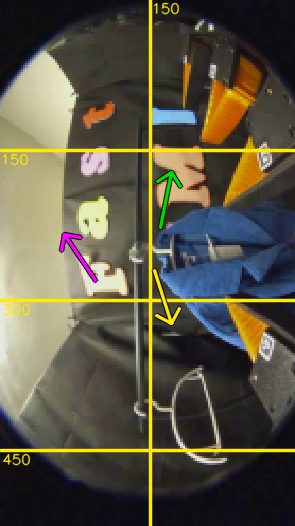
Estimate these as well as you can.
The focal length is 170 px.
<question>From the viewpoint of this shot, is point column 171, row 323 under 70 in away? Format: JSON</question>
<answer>{"answer": true}</answer>
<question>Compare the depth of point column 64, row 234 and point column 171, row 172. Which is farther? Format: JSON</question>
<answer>{"answer": "point column 64, row 234"}</answer>
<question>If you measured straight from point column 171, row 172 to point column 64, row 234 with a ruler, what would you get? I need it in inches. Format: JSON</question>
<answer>{"answer_in": 32.5}</answer>
